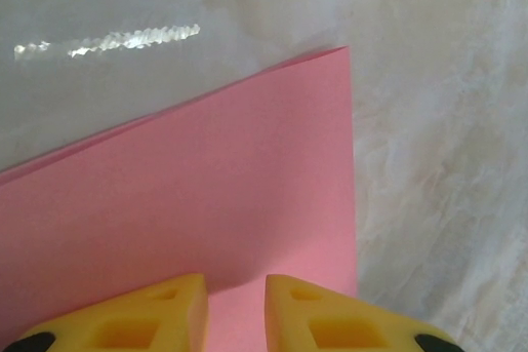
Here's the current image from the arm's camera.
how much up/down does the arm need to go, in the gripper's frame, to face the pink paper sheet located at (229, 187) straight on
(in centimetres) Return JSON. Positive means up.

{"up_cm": 2.5}

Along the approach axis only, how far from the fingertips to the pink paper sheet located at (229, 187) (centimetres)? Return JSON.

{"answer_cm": 0.6}

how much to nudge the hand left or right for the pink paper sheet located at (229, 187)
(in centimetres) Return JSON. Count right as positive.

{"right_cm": -0.1}

